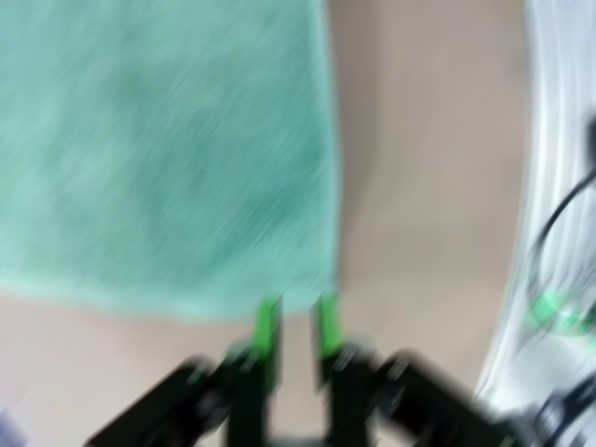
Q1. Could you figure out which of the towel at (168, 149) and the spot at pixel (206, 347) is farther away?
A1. spot at pixel (206, 347)

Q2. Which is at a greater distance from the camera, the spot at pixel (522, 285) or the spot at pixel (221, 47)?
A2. spot at pixel (522, 285)

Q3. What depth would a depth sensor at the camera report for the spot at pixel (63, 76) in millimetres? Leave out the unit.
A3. 161

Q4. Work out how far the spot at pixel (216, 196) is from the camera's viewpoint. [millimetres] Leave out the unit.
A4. 184

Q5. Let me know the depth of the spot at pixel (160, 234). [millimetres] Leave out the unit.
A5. 193

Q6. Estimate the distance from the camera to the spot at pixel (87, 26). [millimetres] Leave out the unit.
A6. 150

